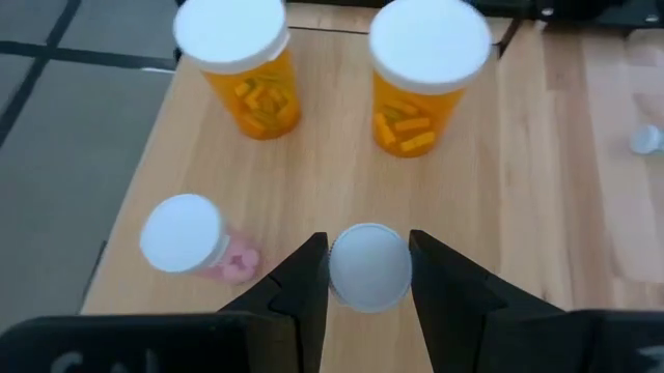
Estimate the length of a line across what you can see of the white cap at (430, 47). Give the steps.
Actual span ~ 4.4 cm
Edges: (370, 47), (491, 47)
Span in pixels = 491 - 370 = 121 px
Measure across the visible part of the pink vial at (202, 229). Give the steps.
Actual span ~ 2.4 cm
Edges: (195, 274), (208, 199)
Span in pixels = sqrt((208 - 195)**2 + (274 - 199)**2) = 76 px
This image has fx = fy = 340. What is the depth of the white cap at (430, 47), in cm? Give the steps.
Depth = focal length * actual span / span in pixels = 340 * 4.4 / 121 = 12.4 cm
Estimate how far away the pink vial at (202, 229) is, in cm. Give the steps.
Depth = focal length * actual span / span in pixels = 340 * 2.4 / 76 = 10.7 cm
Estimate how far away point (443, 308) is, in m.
0.08
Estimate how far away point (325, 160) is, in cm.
18.0
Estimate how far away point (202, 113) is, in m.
0.19
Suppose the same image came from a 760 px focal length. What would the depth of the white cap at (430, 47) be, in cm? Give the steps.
Depth = focal length * actual span / span in pixels = 760 * 4.4 / 121 = 27.6 cm
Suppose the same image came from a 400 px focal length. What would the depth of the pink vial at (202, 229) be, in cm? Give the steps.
Depth = focal length * actual span / span in pixels = 400 * 2.4 / 76 = 12.6 cm
